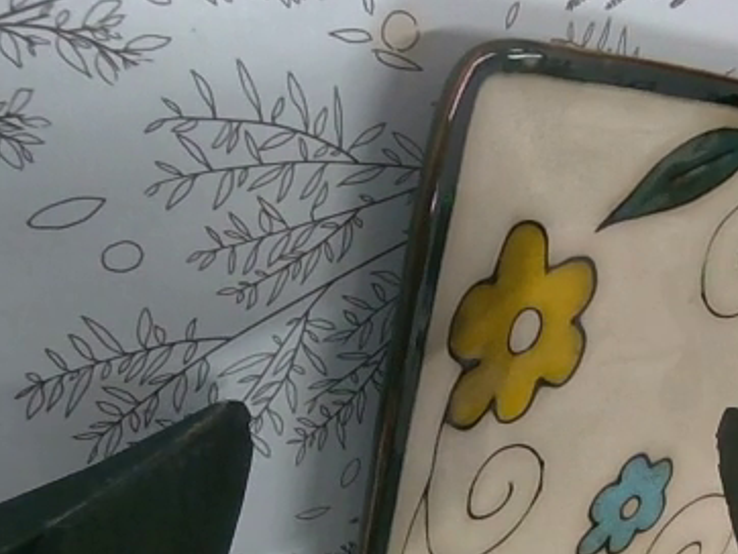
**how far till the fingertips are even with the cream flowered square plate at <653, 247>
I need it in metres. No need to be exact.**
Approximately 0.05 metres

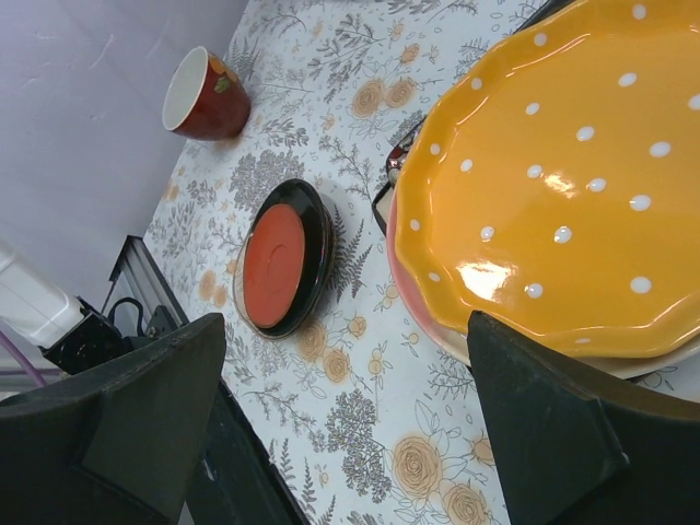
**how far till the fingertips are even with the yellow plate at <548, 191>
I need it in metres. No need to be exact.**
Approximately 0.09 metres

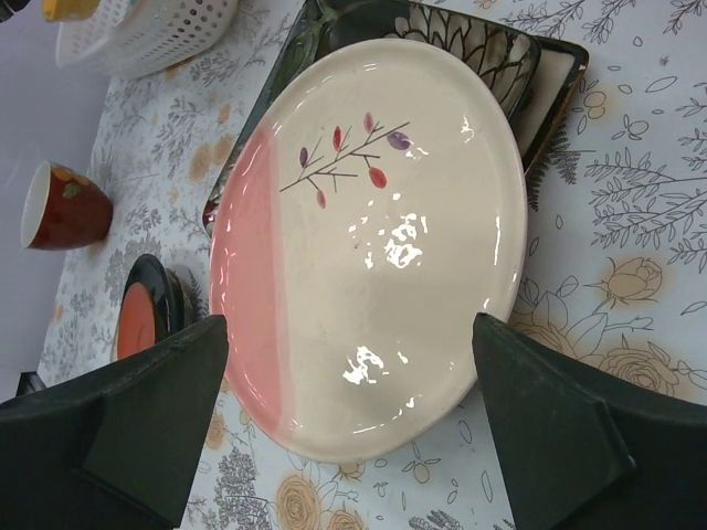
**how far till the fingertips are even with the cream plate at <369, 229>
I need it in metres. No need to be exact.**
Approximately 0.07 metres

